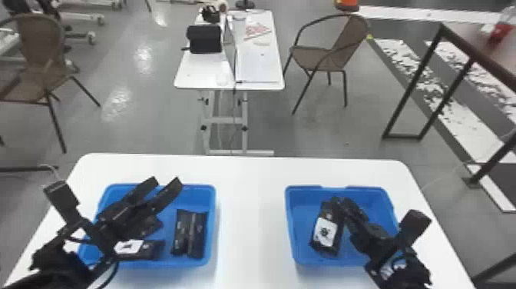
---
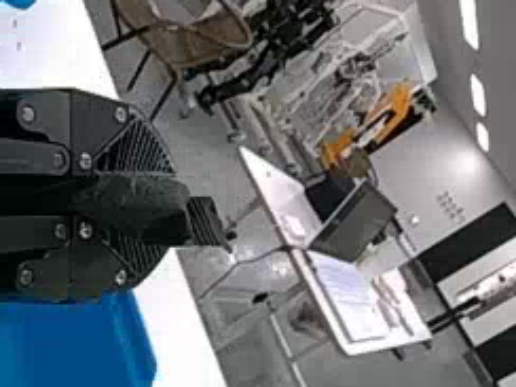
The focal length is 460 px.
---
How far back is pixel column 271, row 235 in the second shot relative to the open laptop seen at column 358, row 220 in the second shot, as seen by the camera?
It's 2.0 meters farther away.
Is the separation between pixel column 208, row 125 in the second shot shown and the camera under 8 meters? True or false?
true
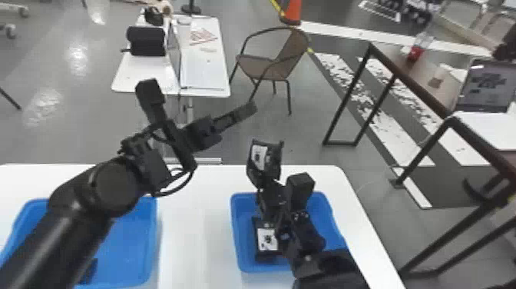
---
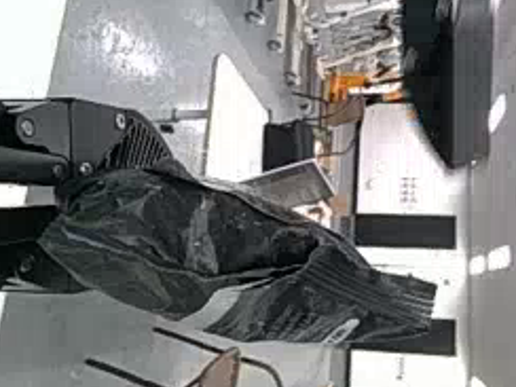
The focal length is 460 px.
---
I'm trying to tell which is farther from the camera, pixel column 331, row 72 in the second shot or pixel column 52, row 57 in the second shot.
I'd go with pixel column 331, row 72 in the second shot.
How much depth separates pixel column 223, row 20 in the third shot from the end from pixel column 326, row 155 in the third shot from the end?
The gap is 4.3 meters.
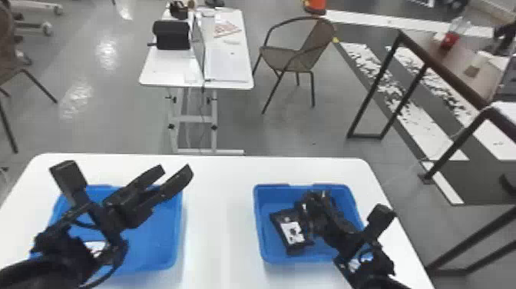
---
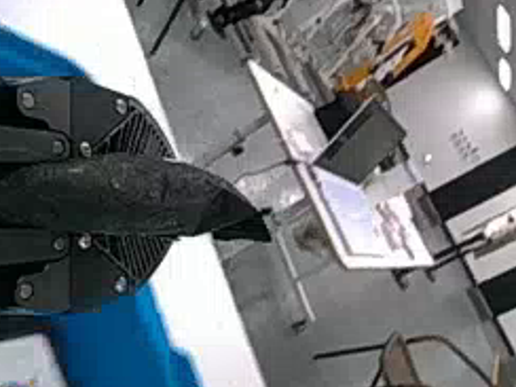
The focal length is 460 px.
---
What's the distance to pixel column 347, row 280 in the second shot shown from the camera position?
Roughly 1.3 meters.
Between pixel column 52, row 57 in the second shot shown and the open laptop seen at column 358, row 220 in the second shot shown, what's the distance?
Straight line: 0.9 meters.
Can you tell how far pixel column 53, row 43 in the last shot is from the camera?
The camera is 0.4 meters from pixel column 53, row 43 in the last shot.
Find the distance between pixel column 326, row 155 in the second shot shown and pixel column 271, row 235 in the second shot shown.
Around 3.7 meters.
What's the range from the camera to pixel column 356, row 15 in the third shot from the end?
About 4.8 meters.
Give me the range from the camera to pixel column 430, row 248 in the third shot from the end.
The depth is 8.6 meters.
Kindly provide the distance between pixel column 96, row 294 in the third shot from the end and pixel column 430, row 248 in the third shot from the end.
Around 7.9 meters.
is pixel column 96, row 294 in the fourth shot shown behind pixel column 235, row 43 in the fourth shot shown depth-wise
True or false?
false
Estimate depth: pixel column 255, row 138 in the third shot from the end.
1.4 meters or so.
